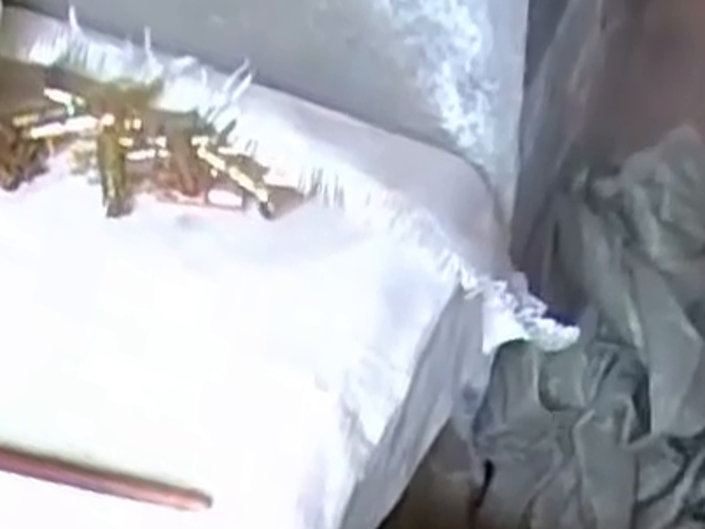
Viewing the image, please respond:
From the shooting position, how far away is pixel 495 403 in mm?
671

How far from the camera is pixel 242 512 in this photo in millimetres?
402

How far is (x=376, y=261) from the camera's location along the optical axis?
19.02 inches

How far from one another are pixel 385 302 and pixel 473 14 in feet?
0.45

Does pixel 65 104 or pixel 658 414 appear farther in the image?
pixel 658 414

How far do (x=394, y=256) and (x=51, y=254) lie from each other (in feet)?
0.48

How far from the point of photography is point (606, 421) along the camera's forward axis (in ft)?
2.28

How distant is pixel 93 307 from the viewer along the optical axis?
0.49 metres

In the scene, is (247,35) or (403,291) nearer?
(403,291)

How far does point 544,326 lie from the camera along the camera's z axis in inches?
19.47

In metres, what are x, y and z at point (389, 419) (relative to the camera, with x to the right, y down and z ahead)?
(0.014, 0.057, 0.448)

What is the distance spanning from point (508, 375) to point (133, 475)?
0.29 m

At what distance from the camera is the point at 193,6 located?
53.9cm

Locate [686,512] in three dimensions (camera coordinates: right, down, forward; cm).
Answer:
(18.7, 13.8, 67.9)

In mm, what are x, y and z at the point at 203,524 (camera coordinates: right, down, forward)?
(-49, 85, 400)

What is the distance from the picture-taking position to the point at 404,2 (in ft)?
1.68

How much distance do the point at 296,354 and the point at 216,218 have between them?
3.88 inches

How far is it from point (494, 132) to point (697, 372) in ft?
0.65

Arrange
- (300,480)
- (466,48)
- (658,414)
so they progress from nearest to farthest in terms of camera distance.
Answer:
(300,480) < (466,48) < (658,414)

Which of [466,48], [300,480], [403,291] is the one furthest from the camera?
[466,48]

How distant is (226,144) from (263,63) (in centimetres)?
5.2

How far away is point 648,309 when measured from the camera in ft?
2.27
